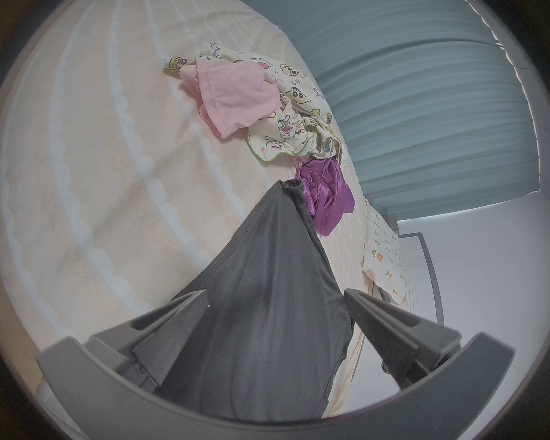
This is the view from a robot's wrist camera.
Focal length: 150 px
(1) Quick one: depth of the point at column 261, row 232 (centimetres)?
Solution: It's 20.6 cm away.
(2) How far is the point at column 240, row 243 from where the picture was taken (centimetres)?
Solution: About 17.7 cm from the camera.
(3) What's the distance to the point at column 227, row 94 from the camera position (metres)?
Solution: The point at column 227, row 94 sits about 0.150 m away.
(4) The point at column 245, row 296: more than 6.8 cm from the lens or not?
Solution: Yes.
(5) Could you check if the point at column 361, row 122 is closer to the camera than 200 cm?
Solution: Yes.
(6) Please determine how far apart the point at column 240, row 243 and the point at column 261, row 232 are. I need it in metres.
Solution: 0.039 m or so.
